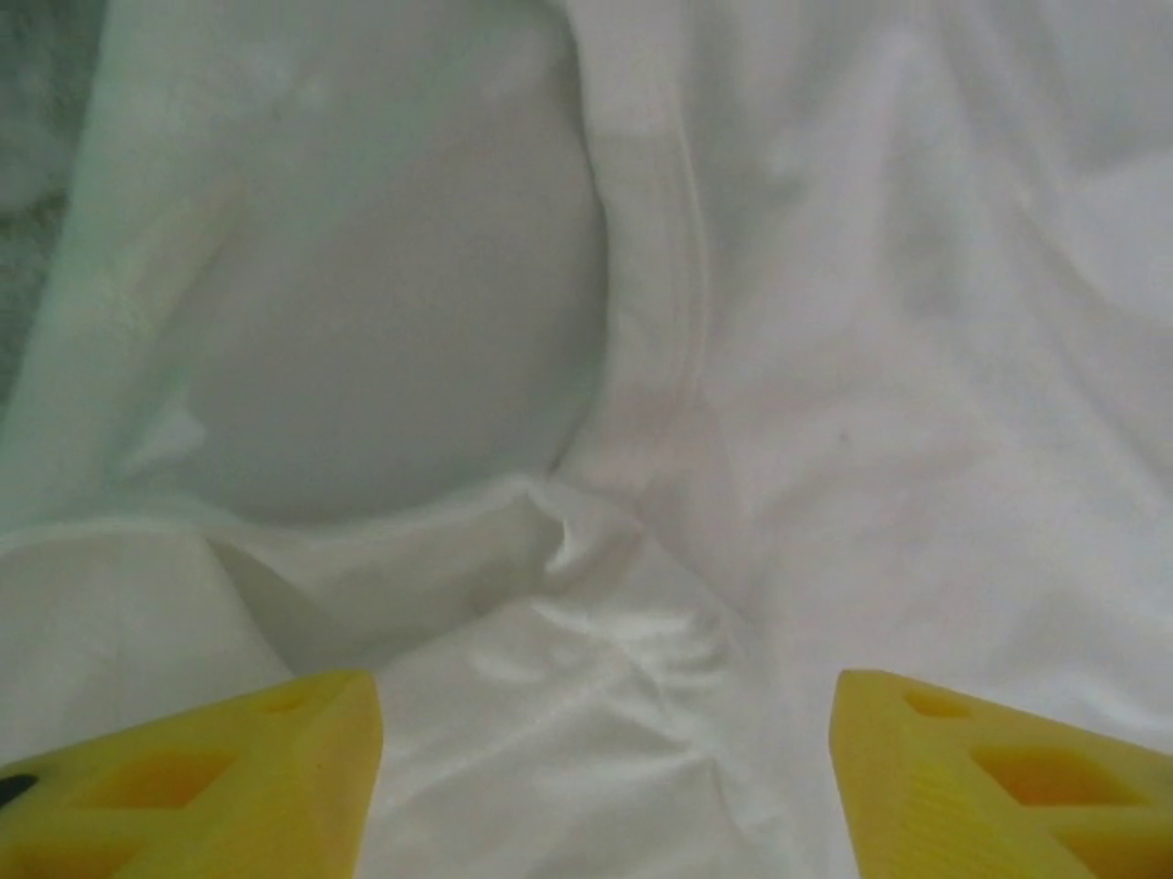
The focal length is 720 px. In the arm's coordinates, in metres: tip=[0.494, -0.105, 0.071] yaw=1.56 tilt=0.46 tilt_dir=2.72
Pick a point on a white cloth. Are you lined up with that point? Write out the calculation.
White cloth: pixel (873, 444)
Going straight down, the gripper lands at: (557, 613)
Offset right in the picture ~ 0.067 m
Offset up in the picture ~ 0.032 m
Picture right, in the arm's axes = (cos(yaw), sin(yaw)) = (cos(1.56), sin(1.56)) = (0.011, 1.000)
Picture up, in the arm's axes = (-sin(yaw), cos(yaw)) = (-1.000, 0.011)
Move = offset right * picture right + offset up * picture up = 0.067 * (0.011, 1.000) + 0.032 * (-1.000, 0.011) = (-0.031, 0.067) m
Goal = tip + move = (0.494, -0.105) + (-0.031, 0.067) = (0.463, -0.038) m
Length of the move = sqrt((-0.031)**2 + 0.067**2) = 0.074 m
Lined up (within 0.02 m)? 0.074 >= 0.02, so no
